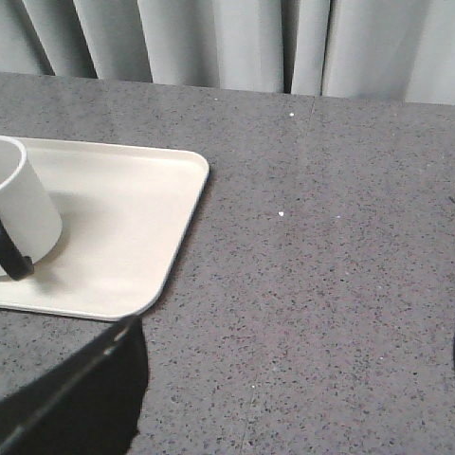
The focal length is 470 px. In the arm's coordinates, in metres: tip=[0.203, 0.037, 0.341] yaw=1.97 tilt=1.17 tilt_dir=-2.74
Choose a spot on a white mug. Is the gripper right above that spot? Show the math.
White mug: pixel (28, 220)
Where the gripper would land: below the image
Offset right in the image ≈ -0.226 m
Offset up in the image ≈ 0.215 m
Image right, in the arm's axes = (cos(yaw), sin(yaw)) = (cos(1.97), sin(1.97)) = (-0.389, 0.921)
Image up, in the arm's axes = (-sin(yaw), cos(yaw)) = (-0.921, -0.389)
Move = offset right * image right + offset up * image up = -0.226 * (-0.389, 0.921) + 0.215 * (-0.921, -0.389) = (-0.110, -0.292) m
New position = tip + move = (0.203, 0.037) + (-0.110, -0.292) = (0.093, -0.255) m
Length of the move = sqrt((-0.110)^2 + (-0.292)^2) = 0.312 m
Lined up (within 0.02 m)? 0.312 >= 0.02, so no
